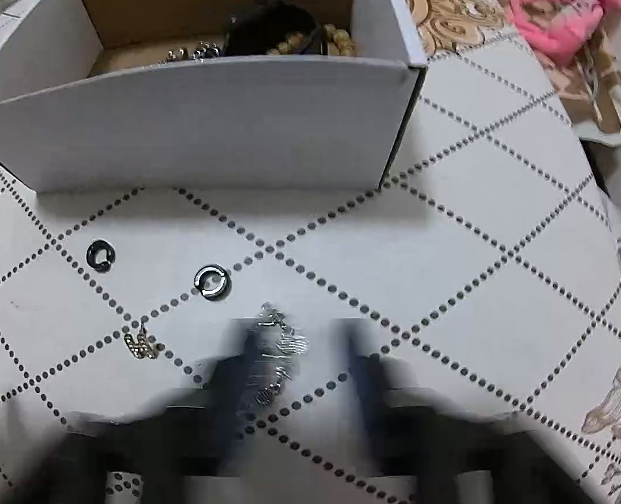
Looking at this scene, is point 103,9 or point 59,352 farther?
point 103,9

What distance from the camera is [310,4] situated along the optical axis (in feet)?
0.548

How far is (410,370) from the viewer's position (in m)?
0.125

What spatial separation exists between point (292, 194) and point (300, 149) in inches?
1.11

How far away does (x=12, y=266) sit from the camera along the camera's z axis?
13.2 centimetres

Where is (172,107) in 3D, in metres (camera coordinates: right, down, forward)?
(-0.043, -0.045, 0.099)

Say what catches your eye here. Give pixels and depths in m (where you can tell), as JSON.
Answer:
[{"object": "silver chain", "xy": [280, 347]}, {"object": "box", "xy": [208, 125], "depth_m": 0.109}, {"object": "table", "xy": [474, 252], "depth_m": 0.142}]

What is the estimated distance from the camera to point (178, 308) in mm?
130

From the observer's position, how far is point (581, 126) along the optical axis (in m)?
0.488

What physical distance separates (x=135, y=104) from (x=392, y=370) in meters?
0.127

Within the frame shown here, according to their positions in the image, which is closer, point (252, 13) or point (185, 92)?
point (185, 92)

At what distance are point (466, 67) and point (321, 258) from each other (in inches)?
6.07

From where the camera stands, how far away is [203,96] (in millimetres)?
96

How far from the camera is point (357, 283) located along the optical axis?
136mm

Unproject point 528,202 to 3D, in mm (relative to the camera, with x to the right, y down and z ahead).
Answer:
(107, -24, 151)

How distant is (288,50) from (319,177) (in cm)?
8.6

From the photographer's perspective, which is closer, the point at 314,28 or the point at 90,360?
the point at 90,360

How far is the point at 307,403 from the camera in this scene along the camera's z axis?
120mm
